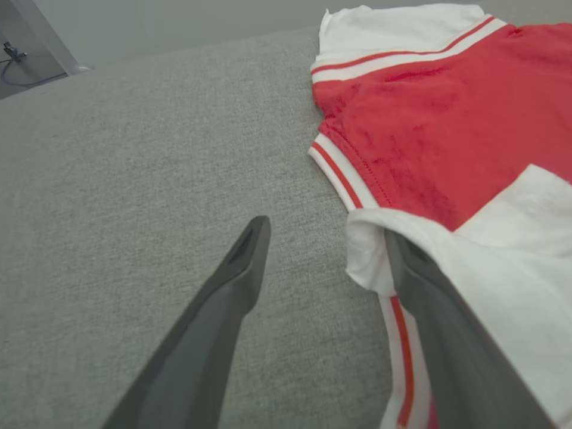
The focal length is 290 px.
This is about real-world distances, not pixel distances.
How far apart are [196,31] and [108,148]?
1.027 feet

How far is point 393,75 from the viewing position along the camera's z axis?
6.95 inches

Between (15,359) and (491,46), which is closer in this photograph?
(15,359)

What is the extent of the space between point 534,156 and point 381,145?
8.0cm

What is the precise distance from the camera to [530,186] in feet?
0.41

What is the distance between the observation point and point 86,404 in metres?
0.12

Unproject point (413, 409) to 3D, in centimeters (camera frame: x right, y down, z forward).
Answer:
(4.4, 6.8, 9.7)

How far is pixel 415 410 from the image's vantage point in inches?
3.80

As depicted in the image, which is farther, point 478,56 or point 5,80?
point 5,80

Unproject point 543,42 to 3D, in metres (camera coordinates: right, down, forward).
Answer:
(0.182, -0.123, 0.178)

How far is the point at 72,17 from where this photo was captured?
39.5cm

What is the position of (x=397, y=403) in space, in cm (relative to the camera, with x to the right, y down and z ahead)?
(4.0, 6.8, 10.1)

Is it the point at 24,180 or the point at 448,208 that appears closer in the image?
the point at 448,208

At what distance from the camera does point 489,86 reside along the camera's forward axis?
0.17 m

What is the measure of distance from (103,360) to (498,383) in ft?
0.46

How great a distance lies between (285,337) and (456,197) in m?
0.10

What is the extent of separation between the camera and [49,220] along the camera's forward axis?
0.17 meters

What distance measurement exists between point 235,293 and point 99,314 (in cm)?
9.1

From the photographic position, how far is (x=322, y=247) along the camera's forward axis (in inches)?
5.27

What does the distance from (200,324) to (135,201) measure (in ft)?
0.38

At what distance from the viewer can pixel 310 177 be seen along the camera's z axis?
0.15m

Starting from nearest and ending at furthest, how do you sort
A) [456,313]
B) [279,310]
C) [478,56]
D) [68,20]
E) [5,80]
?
[456,313] < [279,310] < [478,56] < [68,20] < [5,80]

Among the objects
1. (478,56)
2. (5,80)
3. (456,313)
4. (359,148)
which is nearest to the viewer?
(456,313)
